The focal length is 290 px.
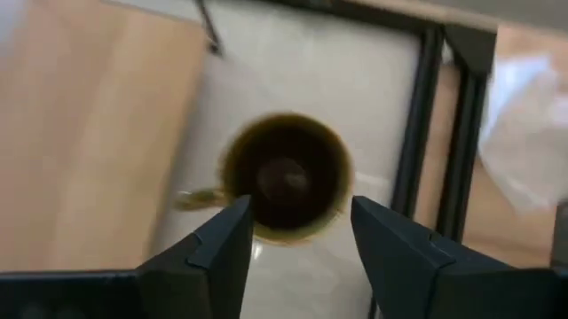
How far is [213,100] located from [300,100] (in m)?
0.102

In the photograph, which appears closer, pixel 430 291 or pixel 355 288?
pixel 430 291

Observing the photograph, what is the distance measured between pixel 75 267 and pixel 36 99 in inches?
6.71

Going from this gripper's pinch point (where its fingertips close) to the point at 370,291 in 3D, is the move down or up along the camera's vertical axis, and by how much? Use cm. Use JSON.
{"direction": "down", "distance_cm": 12.7}

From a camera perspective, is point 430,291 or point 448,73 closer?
point 430,291

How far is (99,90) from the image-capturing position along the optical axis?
0.941 feet

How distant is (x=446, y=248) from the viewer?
0.067 meters

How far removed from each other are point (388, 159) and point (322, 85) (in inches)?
4.56

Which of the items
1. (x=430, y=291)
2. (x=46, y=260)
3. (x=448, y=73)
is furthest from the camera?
(x=448, y=73)

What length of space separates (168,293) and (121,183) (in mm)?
279

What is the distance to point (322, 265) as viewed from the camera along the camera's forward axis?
12.48 inches

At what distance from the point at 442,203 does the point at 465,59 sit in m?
0.167

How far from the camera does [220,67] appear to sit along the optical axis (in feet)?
1.116

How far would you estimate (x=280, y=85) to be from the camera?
340 mm

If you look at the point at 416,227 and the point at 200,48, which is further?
the point at 200,48

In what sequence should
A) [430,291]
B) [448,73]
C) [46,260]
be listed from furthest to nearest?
1. [448,73]
2. [46,260]
3. [430,291]

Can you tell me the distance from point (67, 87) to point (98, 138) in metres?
0.064

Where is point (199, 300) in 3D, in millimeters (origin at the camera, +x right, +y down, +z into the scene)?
(-14, 24, 49)

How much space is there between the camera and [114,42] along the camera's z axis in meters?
0.292

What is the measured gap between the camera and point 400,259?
7.4 cm

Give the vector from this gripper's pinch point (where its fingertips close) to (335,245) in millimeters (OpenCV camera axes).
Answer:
(47, 76, 211)

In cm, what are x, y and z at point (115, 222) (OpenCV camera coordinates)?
(-16.1, 6.0, 27.3)

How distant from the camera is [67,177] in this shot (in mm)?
278

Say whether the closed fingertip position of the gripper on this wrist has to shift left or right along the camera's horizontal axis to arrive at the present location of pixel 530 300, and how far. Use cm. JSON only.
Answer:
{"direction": "right", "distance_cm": 2.5}

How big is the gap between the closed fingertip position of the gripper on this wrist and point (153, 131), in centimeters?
22.6

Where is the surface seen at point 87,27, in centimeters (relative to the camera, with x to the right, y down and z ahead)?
(-20.2, -13.7, 29.4)

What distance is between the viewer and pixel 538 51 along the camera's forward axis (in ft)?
1.156
